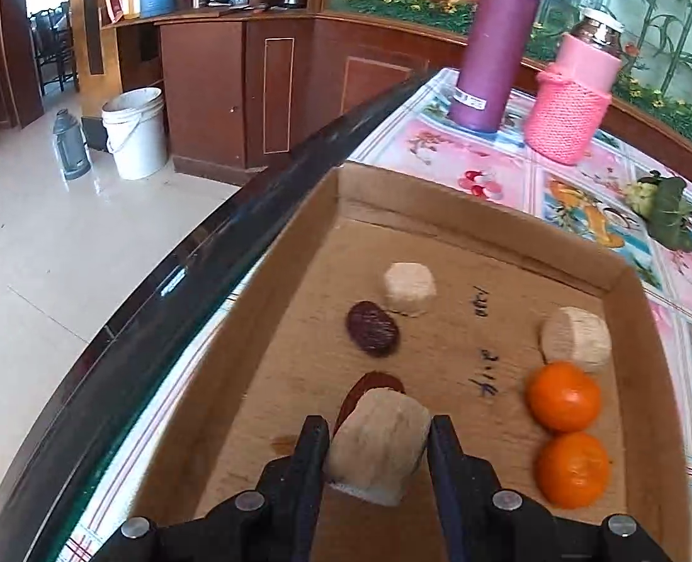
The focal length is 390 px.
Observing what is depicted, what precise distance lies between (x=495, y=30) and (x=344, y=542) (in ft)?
1.43

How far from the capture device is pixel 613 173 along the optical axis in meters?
0.40

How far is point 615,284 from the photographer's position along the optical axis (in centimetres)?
21.3

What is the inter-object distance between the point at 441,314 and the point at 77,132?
6.843ft

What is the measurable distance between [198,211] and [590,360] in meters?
1.49

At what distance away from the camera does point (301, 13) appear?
111.0 cm

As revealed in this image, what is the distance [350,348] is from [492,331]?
0.08 meters

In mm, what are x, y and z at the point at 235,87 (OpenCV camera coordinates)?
(-412, -713, 1254)

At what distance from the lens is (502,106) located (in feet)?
1.25

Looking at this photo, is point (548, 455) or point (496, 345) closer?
point (548, 455)

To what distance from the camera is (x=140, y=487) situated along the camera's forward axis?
0.09 metres

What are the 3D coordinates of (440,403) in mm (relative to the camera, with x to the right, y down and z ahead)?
(42, 54, 162)

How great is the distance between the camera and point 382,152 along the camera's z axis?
0.32m

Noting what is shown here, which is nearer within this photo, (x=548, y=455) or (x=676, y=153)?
(x=548, y=455)

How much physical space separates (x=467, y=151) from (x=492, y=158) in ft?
0.08

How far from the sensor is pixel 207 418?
0.431 feet

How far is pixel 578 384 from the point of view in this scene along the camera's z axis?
14.2 cm

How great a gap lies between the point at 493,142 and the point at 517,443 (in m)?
0.34

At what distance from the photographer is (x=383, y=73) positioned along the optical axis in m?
1.19

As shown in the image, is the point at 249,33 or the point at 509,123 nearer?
the point at 509,123

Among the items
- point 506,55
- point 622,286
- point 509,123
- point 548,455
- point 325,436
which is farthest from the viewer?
point 509,123

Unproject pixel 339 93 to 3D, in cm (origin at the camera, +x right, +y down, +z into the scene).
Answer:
(-3.6, -68.8, 130.0)

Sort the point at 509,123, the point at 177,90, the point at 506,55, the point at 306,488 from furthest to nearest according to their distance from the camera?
1. the point at 177,90
2. the point at 509,123
3. the point at 506,55
4. the point at 306,488
